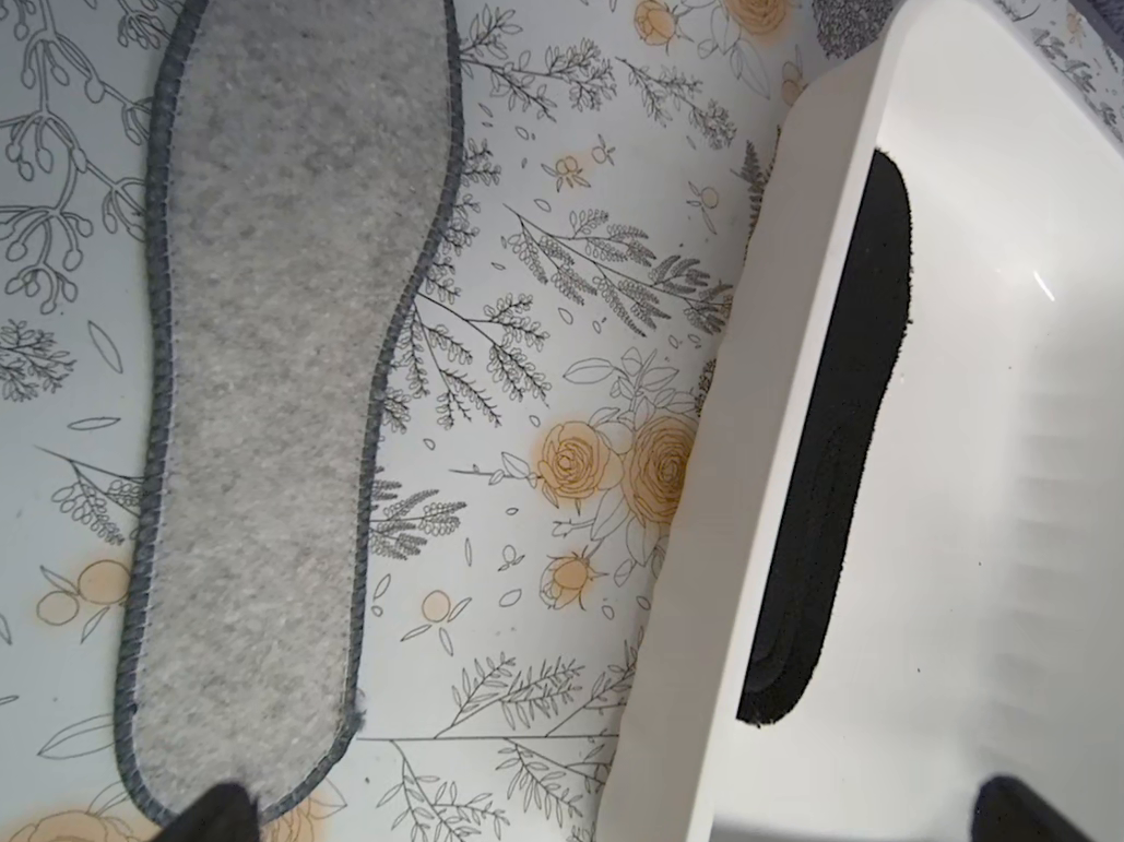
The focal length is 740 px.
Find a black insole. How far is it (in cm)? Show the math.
Position in the image: (867, 324)
Edge pixels: (768, 723), (904, 180)
Apparent span = sqrt((904 - 768)^2 + (723 - 180)^2) = 560 px
True span: about 22.6 cm
Distance = focal length * true span / apparent span = 740 * 22.6 / 560 = 29.9 cm
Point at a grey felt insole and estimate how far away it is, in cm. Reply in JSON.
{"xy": [306, 169], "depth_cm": 21.8}
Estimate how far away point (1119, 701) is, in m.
0.331
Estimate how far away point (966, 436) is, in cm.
37.4
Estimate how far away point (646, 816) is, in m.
0.224
